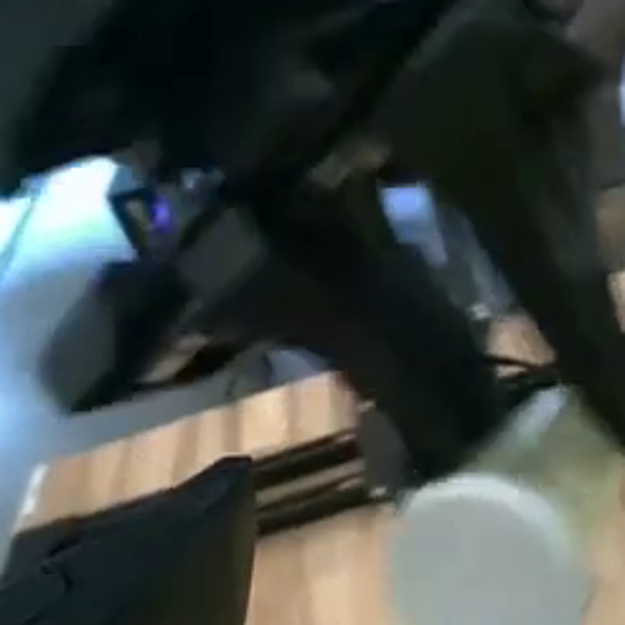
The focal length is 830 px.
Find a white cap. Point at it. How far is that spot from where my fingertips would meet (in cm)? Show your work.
Where the fingertips would meet: at (460, 492), depth ≈ 11.0 cm
White cap: at (486, 557), depth ≈ 10.2 cm
Forward = object depth − fingertip depth = 10.2 − 11.0 = -0.8 cm
Right of the fingertips ≈ 0.3 cm
Down from the fingertips ≈ 0.7 cm
Straight-line distance = √(forward² + right² + down²) = √((-0.8)² + 0.3² + 0.7²) = 1.1 cm
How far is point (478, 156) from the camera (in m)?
0.135
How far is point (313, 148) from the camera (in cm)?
15.3
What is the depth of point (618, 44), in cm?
227.7
